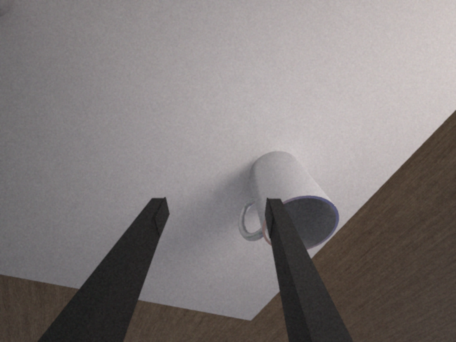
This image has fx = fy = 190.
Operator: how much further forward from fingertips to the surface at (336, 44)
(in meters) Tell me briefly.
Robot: About 0.166 m.
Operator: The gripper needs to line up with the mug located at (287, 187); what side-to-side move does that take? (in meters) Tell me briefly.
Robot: 0.067 m to the right, more or less.
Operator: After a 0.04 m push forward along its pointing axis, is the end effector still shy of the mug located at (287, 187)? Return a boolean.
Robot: true
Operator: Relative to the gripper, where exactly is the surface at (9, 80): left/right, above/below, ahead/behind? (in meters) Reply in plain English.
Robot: 0.249 m to the left, 0.058 m up and 0.145 m forward in the hand's frame.
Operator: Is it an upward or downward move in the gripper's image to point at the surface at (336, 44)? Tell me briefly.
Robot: Should be up.
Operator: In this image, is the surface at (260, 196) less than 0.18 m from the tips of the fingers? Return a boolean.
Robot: true
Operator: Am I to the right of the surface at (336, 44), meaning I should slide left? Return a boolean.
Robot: false
